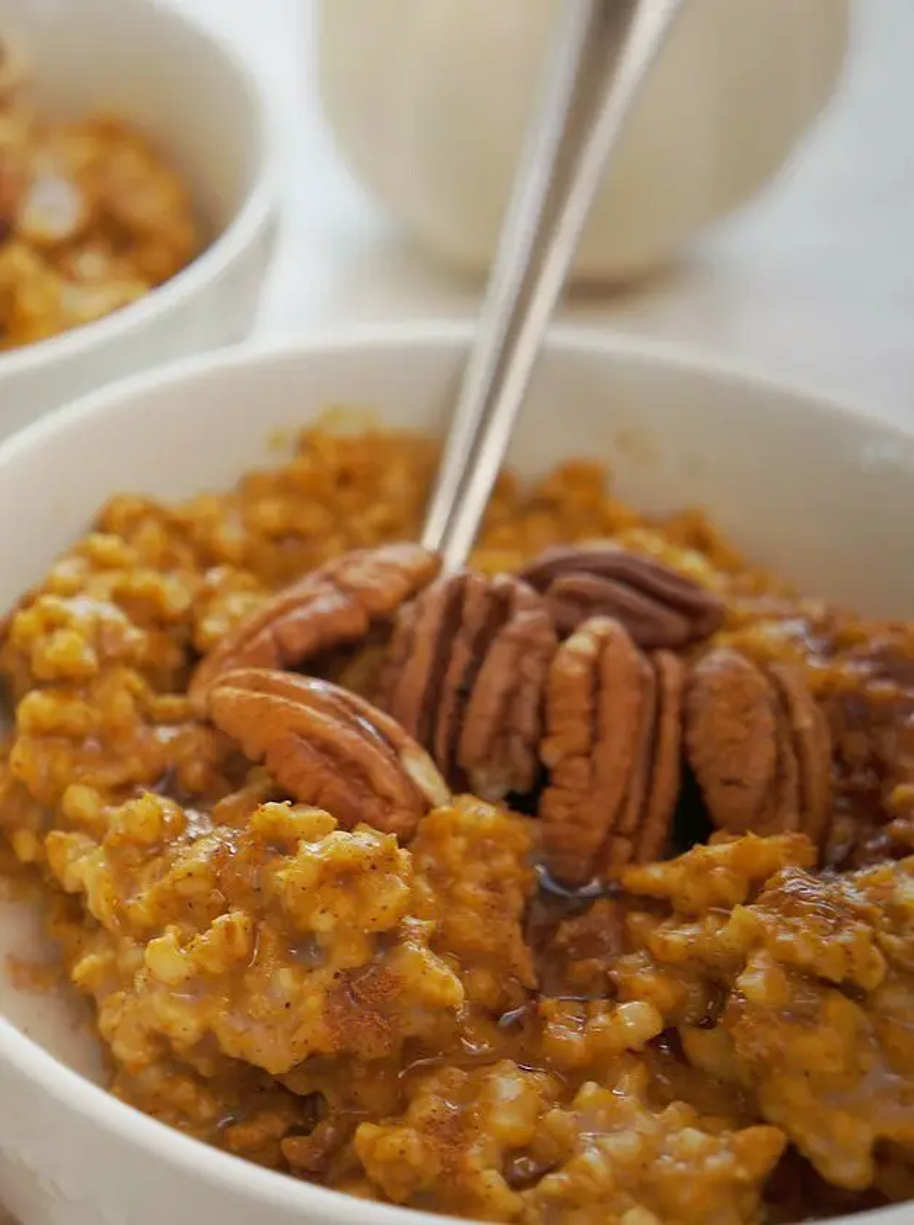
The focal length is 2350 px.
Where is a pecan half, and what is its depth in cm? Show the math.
Location: (610, 751)
Endpoints: (598, 874), (618, 623)
Size in the image = √((618 − 598)² + (874 − 623)²) = 252 px
Physical size ≈ 2.9 cm
Depth = focal length × physical size ÷ size in the image = 2350 × 2.9 ÷ 252 = 27.0 cm
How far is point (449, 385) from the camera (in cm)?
32.2
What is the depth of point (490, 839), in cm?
25.9
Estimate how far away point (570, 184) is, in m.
0.316
